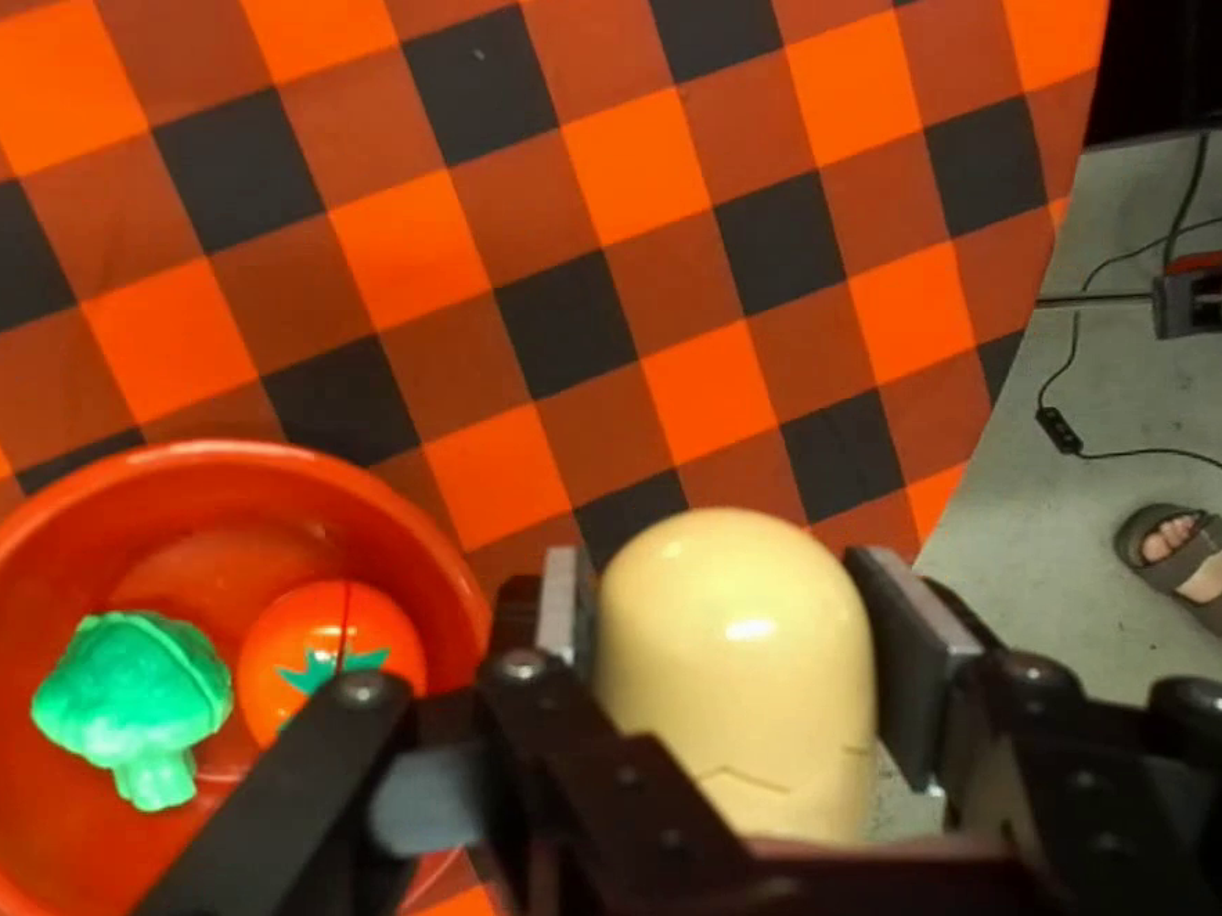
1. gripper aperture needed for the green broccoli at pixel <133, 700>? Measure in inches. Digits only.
1.9
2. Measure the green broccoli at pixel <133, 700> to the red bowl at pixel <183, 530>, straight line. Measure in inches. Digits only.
2.3
